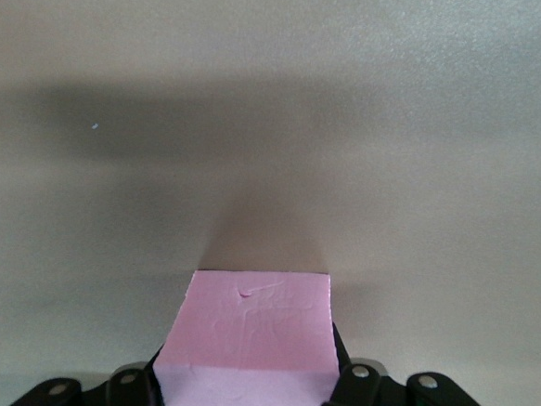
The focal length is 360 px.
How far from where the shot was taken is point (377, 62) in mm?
130

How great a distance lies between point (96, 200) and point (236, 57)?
0.089 meters

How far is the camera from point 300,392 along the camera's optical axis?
0.113 meters

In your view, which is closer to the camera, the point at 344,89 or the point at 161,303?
the point at 344,89

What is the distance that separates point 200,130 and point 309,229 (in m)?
0.062

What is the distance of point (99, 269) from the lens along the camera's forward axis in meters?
0.177

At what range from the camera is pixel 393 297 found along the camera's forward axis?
0.164m

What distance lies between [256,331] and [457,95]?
0.371 feet

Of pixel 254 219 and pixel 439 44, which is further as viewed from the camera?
pixel 254 219

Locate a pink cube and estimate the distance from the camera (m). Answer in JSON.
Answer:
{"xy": [251, 354], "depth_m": 0.117}

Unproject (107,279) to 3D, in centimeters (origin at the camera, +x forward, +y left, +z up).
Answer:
(17.9, 8.1, -3.8)

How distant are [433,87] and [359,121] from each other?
2.9cm

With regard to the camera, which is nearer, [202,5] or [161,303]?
[202,5]

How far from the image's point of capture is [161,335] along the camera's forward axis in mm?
188

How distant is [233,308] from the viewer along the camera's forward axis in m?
0.139

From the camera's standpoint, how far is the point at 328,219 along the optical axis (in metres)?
0.154

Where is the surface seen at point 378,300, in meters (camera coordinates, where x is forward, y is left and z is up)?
(0.165, -0.050, -0.045)

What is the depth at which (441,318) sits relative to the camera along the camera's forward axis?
0.540 feet
